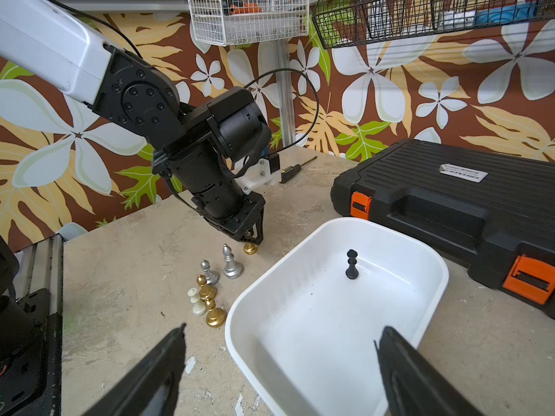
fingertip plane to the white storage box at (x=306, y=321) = 5.7 inches
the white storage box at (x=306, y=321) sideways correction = 1.2 inches right
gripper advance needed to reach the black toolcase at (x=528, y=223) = 7.4 inches
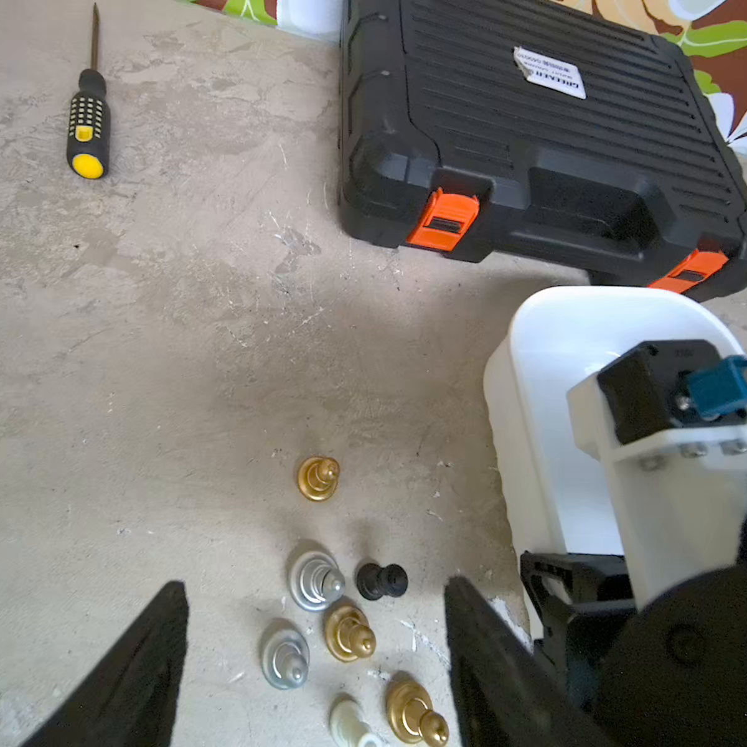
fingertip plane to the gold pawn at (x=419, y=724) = 1.7 inches
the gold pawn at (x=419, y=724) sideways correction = 1.8 inches right
